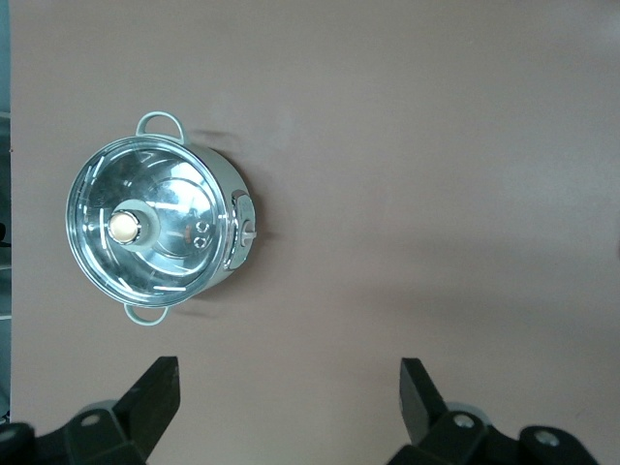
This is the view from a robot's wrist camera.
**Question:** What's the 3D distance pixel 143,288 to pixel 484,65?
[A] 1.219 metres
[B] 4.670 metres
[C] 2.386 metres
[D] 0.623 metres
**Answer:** [D] 0.623 metres

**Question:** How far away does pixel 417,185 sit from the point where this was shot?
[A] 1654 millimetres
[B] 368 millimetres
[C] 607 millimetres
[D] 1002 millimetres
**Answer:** [C] 607 millimetres

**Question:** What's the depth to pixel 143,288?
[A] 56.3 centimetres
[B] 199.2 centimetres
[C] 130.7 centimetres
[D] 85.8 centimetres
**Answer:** [A] 56.3 centimetres

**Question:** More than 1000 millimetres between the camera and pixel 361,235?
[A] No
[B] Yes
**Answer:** [A] No

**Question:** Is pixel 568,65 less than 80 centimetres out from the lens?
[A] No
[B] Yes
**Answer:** [B] Yes

